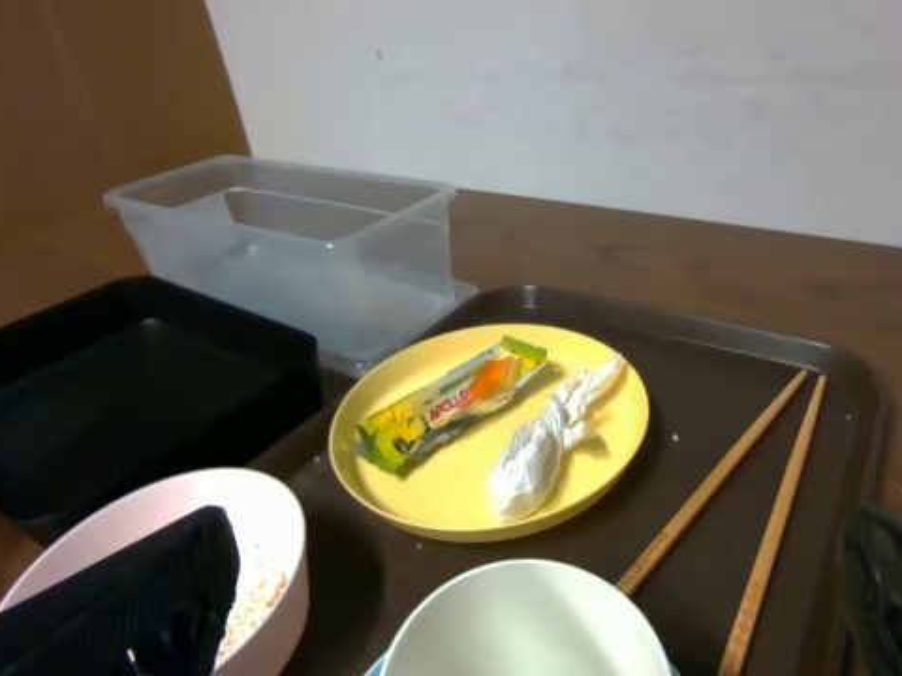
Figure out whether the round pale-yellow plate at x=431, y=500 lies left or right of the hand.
Left, as far as I can tell.
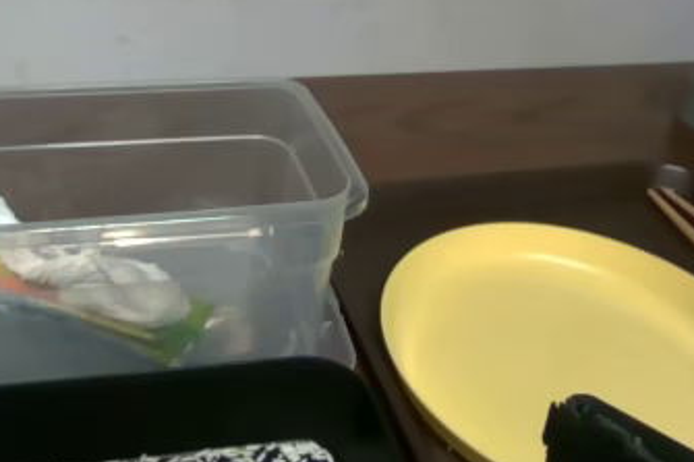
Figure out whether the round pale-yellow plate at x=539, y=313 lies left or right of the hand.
Right, as far as I can tell.
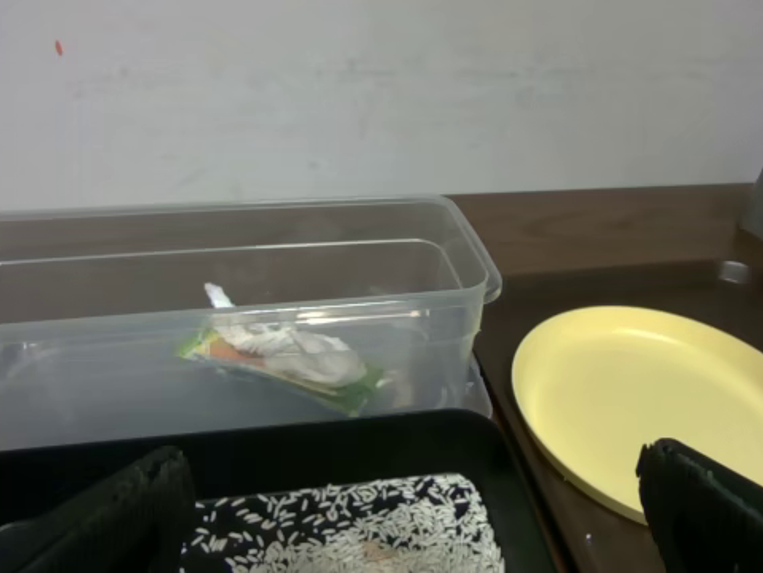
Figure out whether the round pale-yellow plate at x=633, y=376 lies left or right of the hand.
Right, as far as I can tell.
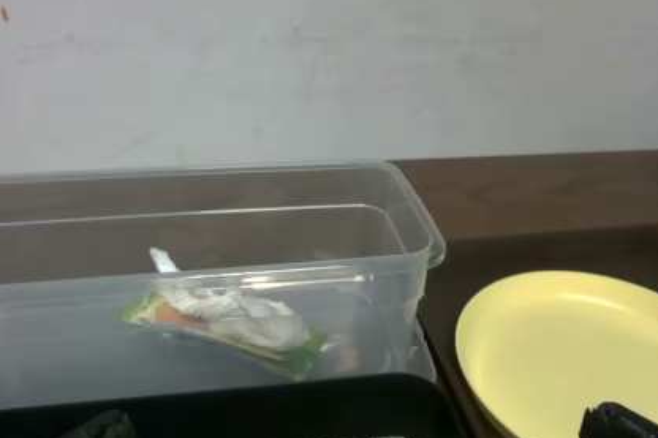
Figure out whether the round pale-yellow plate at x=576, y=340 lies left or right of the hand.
Right, as far as I can tell.
